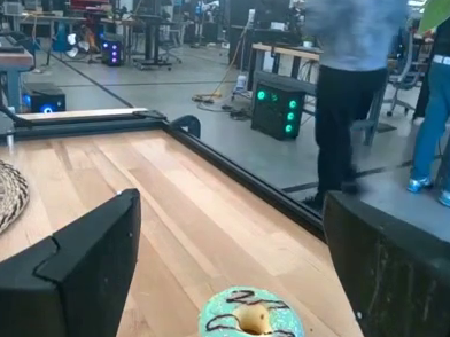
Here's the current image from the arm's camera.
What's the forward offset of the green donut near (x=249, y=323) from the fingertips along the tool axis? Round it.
Approx. 13 cm

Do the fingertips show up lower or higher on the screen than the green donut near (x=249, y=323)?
Higher

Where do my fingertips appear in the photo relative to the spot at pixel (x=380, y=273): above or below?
Above

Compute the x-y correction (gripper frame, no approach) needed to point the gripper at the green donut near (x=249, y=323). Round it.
3 cm to the right and 18 cm down

